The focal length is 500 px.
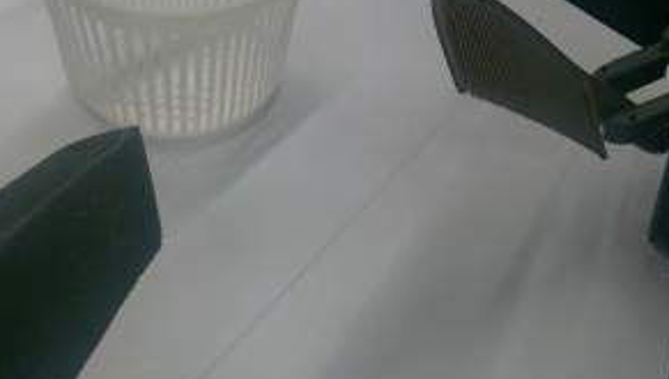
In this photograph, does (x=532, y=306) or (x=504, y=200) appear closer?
(x=532, y=306)

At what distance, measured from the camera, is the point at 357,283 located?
0.867 ft

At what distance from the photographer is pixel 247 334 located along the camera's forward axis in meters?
0.23

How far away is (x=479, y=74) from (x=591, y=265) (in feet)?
0.72

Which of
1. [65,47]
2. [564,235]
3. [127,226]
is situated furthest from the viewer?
[564,235]

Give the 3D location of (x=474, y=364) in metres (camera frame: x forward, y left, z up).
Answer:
(0.252, -0.073, -0.090)

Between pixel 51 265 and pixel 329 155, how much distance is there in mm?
249

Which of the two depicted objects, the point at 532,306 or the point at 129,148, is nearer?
the point at 129,148

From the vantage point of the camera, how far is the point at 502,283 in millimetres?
285

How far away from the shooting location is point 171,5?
32.3 centimetres

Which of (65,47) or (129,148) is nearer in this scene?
(129,148)

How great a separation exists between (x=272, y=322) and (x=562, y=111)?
0.527ft

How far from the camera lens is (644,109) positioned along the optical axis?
0.724 feet

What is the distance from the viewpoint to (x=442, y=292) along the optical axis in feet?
0.89

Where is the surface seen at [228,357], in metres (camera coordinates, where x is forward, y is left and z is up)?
(0.228, 0.047, -0.075)

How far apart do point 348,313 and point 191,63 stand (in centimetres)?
14.4

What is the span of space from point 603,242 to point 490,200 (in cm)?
8.5

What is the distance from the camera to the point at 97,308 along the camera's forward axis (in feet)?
0.24

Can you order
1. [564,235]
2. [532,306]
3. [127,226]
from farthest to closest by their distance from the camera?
[564,235] > [532,306] > [127,226]

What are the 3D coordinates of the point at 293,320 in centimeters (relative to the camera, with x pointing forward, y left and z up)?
(24.4, 2.0, -6.4)

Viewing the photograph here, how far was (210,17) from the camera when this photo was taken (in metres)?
0.22

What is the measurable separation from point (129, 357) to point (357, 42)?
10.54 inches

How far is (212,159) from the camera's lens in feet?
0.95
